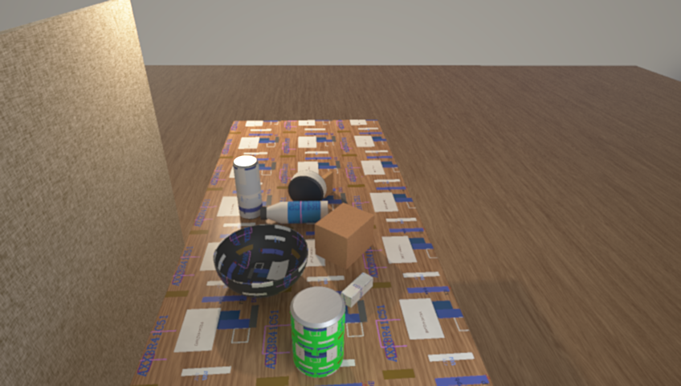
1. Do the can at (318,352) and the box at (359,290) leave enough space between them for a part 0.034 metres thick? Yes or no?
yes
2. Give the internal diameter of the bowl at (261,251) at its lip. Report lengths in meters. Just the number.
0.159
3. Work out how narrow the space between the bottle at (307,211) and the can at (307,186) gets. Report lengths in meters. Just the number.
0.017
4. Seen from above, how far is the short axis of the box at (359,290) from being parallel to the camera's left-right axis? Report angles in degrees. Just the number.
37
